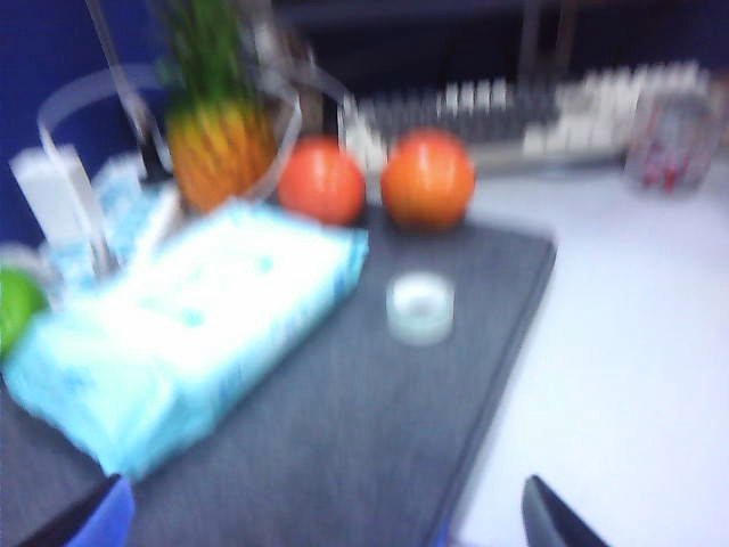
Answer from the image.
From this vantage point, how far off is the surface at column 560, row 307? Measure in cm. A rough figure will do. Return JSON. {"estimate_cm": 38}
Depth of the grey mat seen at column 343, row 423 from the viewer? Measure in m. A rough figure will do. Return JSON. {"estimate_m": 0.28}
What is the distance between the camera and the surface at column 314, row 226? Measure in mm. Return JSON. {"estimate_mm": 435}
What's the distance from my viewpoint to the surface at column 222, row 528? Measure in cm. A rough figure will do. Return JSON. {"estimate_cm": 24}
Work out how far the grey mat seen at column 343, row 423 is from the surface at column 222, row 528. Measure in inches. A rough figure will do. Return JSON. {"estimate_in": 3}
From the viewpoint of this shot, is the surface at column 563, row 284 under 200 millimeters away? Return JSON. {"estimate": false}
